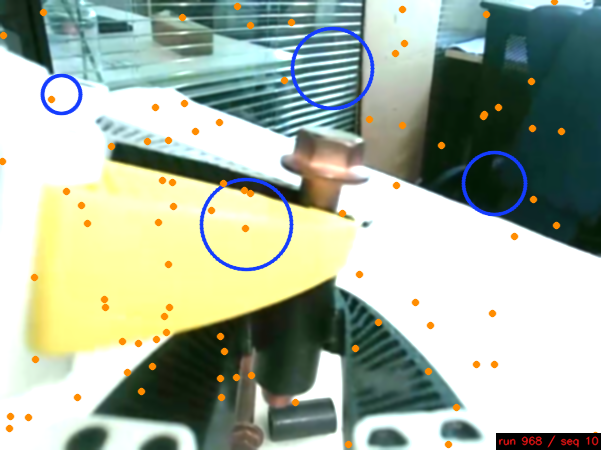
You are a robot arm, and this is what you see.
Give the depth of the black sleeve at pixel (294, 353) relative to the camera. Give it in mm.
122 mm
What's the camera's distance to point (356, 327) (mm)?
113 mm
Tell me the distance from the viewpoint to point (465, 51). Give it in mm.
2025 mm
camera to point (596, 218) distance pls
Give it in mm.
520 mm
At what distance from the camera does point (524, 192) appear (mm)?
540 mm
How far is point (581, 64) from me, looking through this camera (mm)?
466 mm
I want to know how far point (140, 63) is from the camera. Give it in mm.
918 mm
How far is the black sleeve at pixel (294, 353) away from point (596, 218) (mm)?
533 mm
